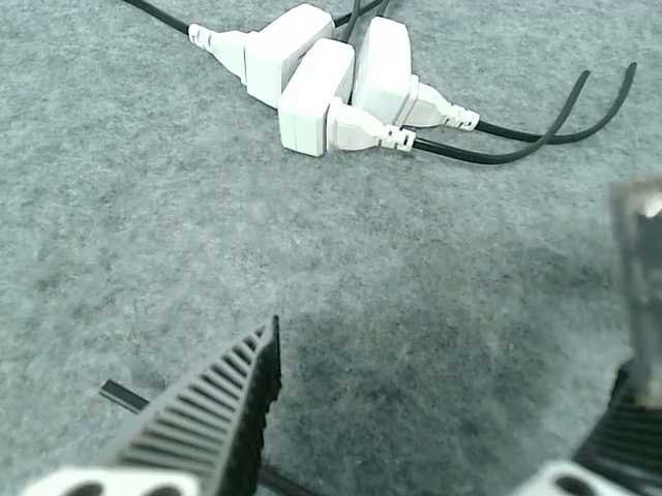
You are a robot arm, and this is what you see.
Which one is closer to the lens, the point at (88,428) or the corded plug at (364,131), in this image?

point at (88,428)

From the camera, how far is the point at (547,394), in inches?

6.0

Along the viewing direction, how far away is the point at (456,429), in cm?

14.6

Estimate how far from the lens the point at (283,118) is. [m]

0.162

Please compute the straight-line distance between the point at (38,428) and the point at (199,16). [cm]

15.5

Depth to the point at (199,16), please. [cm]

18.5

